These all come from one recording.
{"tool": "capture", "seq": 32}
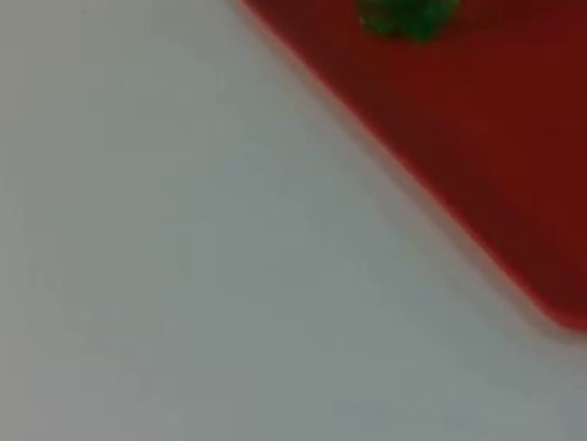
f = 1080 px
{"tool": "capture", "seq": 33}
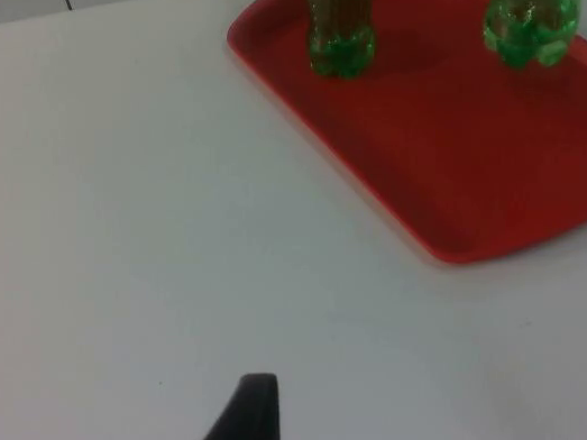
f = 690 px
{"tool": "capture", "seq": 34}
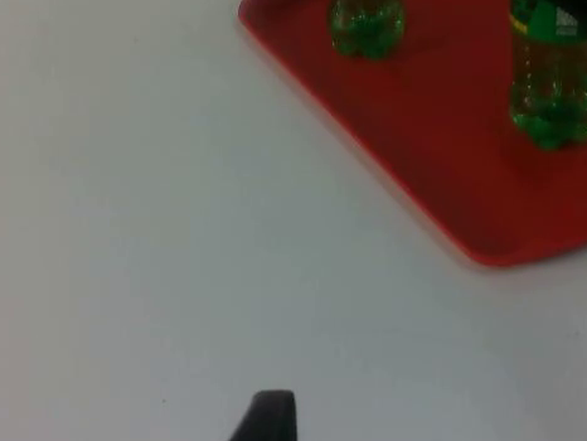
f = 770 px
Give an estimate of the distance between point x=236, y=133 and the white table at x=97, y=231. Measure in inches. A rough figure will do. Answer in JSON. {"value_in": 5}
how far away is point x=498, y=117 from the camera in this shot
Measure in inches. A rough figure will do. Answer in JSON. {"value_in": 22}
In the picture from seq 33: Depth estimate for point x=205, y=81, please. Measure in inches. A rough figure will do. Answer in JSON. {"value_in": 25}
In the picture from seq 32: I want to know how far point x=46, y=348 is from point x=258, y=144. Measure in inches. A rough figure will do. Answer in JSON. {"value_in": 6}
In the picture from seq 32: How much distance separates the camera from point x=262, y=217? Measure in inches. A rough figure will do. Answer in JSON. {"value_in": 21}
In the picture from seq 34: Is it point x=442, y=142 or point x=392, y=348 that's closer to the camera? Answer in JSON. {"value": "point x=392, y=348"}
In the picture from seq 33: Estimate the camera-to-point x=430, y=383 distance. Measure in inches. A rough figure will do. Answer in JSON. {"value_in": 17}
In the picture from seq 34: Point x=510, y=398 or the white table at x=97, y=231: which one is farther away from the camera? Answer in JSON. {"value": "white table at x=97, y=231"}
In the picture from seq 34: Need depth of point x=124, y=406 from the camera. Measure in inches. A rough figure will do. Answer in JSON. {"value_in": 17}
